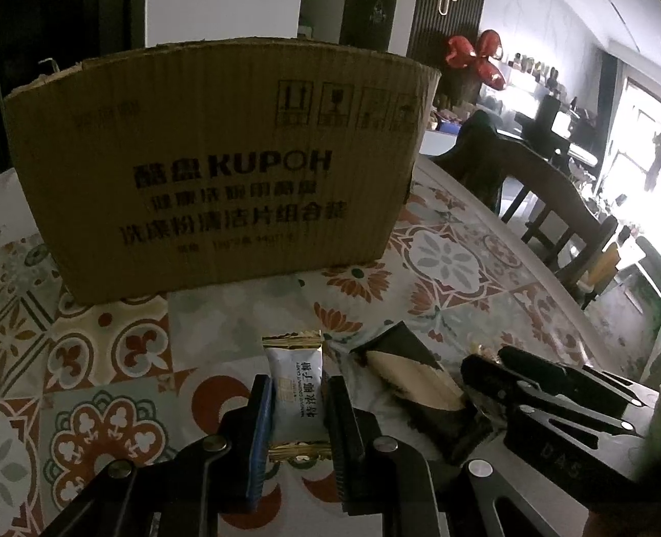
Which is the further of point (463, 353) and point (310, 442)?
point (463, 353)

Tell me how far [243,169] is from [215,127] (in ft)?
0.091

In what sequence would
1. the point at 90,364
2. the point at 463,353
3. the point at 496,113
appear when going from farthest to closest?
1. the point at 496,113
2. the point at 463,353
3. the point at 90,364

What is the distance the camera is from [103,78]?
0.288ft

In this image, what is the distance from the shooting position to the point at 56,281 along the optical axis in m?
0.177

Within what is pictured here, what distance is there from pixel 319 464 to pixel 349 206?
0.145 metres

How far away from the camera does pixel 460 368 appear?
0.183m

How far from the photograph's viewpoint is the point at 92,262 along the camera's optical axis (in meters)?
0.146

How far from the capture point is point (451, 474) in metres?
0.063

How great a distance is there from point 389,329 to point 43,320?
23.8cm

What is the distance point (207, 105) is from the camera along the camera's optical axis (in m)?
0.119

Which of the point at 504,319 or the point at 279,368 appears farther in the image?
the point at 504,319

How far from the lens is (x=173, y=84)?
105 mm

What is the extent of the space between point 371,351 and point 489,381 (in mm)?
69

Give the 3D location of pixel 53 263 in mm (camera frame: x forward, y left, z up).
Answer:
(190, 231, 13)

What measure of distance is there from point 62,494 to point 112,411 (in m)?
0.058

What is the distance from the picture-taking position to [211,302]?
19.0cm

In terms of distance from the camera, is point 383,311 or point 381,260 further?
point 381,260

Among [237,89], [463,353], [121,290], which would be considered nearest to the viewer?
[237,89]

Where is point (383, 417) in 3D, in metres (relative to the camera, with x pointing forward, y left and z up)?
(0.152, -0.030, -0.078)

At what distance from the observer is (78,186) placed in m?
0.114

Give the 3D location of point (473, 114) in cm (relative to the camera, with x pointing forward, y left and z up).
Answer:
(53.4, -29.2, 31.4)

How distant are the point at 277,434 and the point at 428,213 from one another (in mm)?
282
